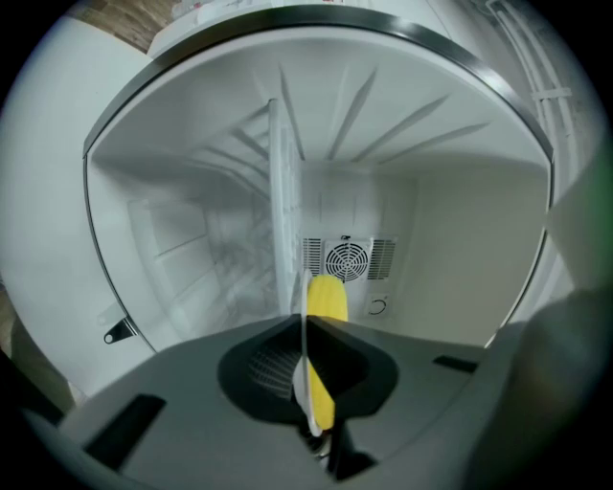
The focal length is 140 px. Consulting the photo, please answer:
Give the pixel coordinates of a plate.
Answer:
(303,391)

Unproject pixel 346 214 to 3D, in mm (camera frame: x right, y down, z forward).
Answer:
(68, -52, 239)

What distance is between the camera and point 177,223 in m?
0.152

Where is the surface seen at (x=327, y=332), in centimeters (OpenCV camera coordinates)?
(1.3, 5.6, 8.3)

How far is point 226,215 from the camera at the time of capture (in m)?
0.242

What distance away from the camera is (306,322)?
0.345 feet

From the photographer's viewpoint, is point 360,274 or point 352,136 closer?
point 352,136

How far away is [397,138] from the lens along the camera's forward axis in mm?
91

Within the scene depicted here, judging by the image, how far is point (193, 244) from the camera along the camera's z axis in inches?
7.30

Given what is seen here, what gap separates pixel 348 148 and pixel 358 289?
0.843ft

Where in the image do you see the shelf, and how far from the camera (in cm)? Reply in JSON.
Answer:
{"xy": [277, 192], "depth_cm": 7.5}

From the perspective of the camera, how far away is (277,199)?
7.6cm

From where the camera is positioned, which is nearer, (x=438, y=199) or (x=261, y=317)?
(x=438, y=199)

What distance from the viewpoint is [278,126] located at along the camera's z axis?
0.064m

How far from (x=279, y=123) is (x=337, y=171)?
0.174 meters

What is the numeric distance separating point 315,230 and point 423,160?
7.42 inches

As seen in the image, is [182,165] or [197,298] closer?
[182,165]

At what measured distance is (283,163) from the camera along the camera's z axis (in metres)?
0.078

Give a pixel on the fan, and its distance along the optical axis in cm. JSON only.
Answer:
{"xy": [346, 258], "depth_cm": 25.3}

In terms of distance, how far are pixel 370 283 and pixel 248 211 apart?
276 millimetres
